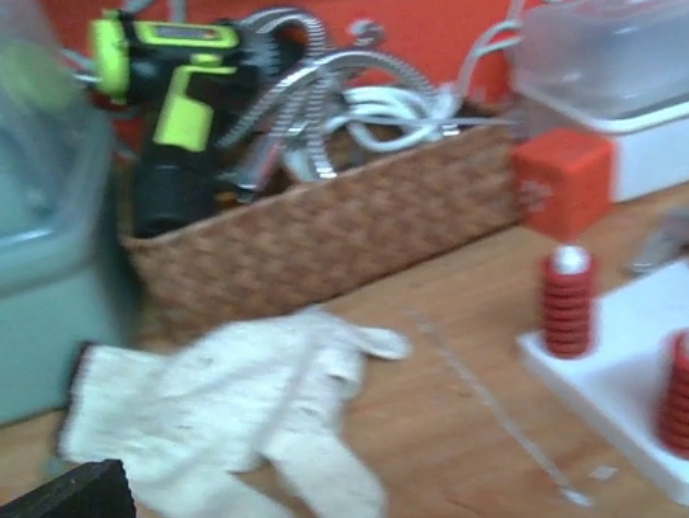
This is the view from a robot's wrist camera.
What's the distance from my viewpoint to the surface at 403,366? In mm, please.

344 millimeters

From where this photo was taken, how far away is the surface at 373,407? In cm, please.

32.1 centimeters

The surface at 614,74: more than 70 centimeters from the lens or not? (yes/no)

No

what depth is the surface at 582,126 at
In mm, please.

427 millimeters

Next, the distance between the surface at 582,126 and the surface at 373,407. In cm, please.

26.5 centimeters

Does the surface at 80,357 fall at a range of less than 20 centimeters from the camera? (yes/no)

No

